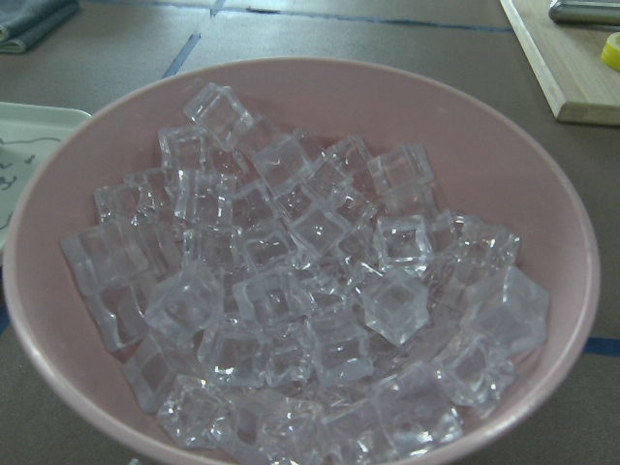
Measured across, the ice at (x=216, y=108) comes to 3.0cm.
